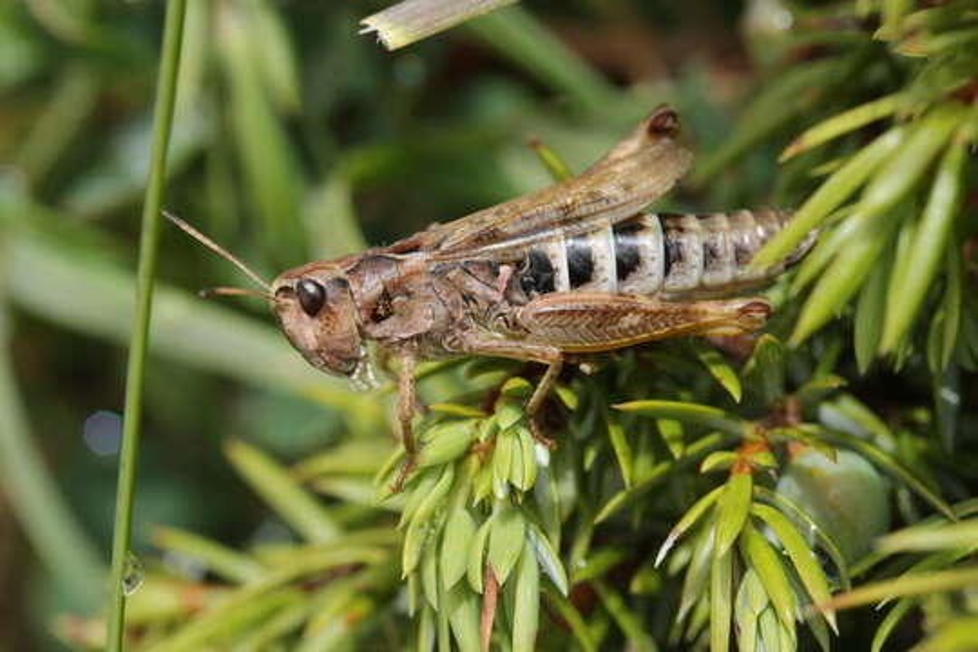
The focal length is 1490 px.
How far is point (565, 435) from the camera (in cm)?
5.1
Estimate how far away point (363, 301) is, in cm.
6.0
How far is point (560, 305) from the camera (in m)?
0.057
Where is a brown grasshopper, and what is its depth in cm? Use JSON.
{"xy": [533, 276], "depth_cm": 6.0}
